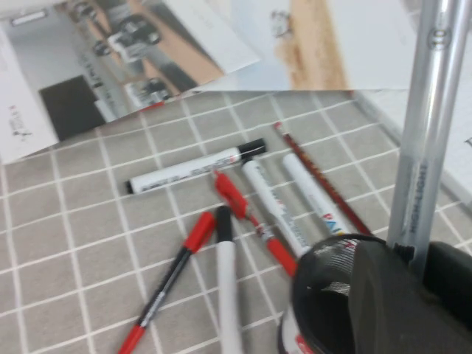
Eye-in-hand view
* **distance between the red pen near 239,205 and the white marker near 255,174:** 1.4 in
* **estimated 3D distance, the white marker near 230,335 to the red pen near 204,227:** 3.9 in
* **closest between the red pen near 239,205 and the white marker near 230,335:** The white marker
